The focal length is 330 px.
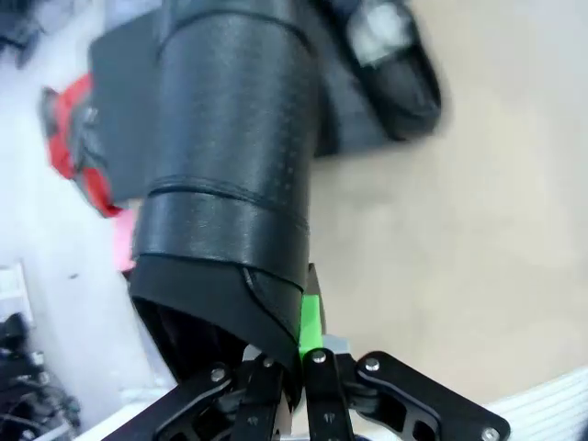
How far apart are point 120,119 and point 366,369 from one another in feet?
1.452

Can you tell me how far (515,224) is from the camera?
14.87 inches

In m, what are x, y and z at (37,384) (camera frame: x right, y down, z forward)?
(-1.822, 1.116, 1.643)

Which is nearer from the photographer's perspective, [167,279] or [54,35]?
[167,279]

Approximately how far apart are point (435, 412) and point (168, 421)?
2.89 inches

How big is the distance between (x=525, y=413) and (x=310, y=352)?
487 mm

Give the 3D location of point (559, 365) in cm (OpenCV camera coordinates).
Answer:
(39.7, 20.9, 35.5)

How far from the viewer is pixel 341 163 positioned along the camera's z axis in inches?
16.81

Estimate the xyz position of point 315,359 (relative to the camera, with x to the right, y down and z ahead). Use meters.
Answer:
(0.007, 0.044, 0.105)

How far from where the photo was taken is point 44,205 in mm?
1742

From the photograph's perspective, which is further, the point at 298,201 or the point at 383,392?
the point at 298,201

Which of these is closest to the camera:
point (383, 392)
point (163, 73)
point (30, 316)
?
point (383, 392)

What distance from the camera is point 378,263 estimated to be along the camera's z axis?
41.9cm

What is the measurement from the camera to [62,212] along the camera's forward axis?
1.696 meters

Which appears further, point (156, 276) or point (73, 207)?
point (73, 207)

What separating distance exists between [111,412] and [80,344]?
472 mm

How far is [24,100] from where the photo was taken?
1.806 meters

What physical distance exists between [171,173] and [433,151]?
1.247 ft

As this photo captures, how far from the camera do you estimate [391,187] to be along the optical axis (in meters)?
0.414

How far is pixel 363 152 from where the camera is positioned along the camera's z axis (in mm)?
421

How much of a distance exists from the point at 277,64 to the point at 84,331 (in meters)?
2.134

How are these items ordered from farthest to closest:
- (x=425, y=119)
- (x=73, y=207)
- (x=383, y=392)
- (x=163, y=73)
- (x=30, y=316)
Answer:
(x=30, y=316)
(x=73, y=207)
(x=425, y=119)
(x=163, y=73)
(x=383, y=392)

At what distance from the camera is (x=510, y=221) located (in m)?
0.379
